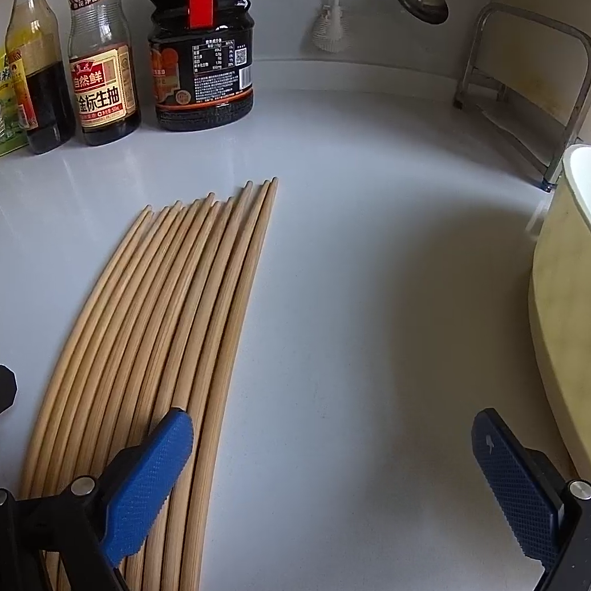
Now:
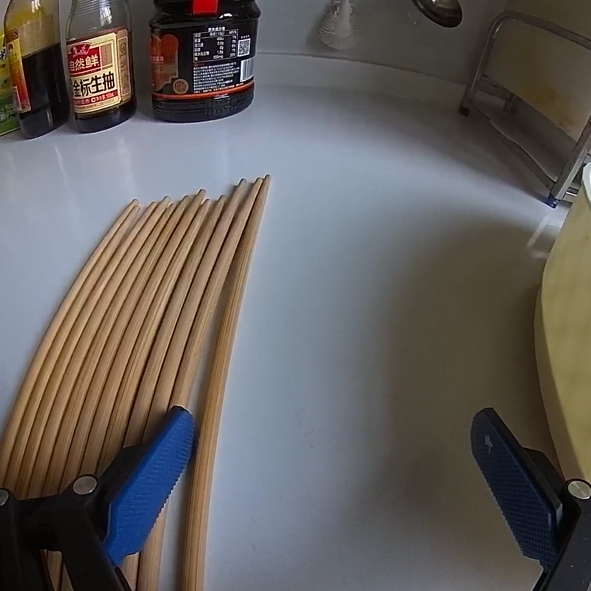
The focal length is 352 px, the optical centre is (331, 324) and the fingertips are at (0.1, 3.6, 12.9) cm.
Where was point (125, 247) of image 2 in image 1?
[142, 250]
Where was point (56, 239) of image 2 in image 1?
[74, 246]
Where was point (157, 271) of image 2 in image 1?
[173, 271]
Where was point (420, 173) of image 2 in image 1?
[420, 167]
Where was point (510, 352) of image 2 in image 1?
[509, 333]
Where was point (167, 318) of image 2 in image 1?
[183, 316]
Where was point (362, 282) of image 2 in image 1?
[366, 273]
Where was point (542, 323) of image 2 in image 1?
[535, 305]
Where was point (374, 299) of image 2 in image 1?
[378, 288]
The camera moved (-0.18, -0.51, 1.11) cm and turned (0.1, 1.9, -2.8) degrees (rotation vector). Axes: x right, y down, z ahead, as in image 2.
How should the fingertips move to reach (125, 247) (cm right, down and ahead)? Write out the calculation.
Same point in image 1: (142, 250)
Lens distortion: too large to triangulate
Depth ≈ 15.6 cm
Right of the camera ≈ -10.7 cm
Down from the camera ≈ -3.9 cm
From the fingertips = (right, down, depth) − fingertips = (-10.7, -3.9, 15.6) − (0.1, 3.6, 12.9) = (-10.8, -7.5, 2.7) cm
Is that point where the fingertips would close? no
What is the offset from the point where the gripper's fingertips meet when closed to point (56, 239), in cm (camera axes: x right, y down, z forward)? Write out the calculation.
Same point in image 1: (74, 246)
Lens distortion: too large to triangulate
Depth ≈ 15.7 cm
Right of the camera ≈ -16.3 cm
Down from the camera ≈ -5.0 cm
From the fingertips = (right, down, depth) − fingertips = (-16.3, -5.0, 15.7) − (0.1, 3.6, 12.9) = (-16.4, -8.6, 2.8) cm
Is that point where the fingertips would close? no
